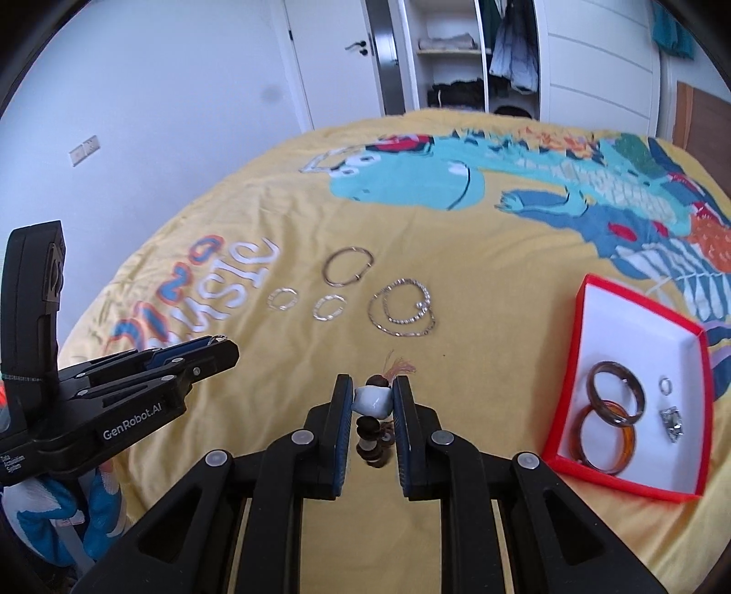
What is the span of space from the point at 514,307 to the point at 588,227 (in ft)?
0.777

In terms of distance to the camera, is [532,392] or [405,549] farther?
[532,392]

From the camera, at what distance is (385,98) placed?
1454 millimetres

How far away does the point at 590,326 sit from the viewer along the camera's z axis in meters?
0.239

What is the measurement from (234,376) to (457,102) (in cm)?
165.6

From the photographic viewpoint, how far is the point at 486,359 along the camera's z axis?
0.808ft

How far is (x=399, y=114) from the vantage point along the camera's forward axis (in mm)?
1611

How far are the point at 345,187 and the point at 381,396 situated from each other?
1.675 ft

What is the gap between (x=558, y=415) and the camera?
0.606 ft

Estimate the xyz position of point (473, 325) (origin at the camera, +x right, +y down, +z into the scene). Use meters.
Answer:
(0.102, 0.013, 0.273)

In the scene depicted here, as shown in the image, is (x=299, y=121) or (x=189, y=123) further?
(x=299, y=121)

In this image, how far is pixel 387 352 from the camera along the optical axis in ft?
0.884

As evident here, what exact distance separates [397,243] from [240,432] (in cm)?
29.9

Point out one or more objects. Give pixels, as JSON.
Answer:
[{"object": "floppy bracelet", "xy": [373, 414]}]

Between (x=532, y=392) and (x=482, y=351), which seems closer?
(x=532, y=392)

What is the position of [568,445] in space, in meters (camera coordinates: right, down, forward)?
(0.163, 0.110, 0.173)

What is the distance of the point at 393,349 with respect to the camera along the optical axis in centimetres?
27.1

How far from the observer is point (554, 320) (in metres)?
0.254
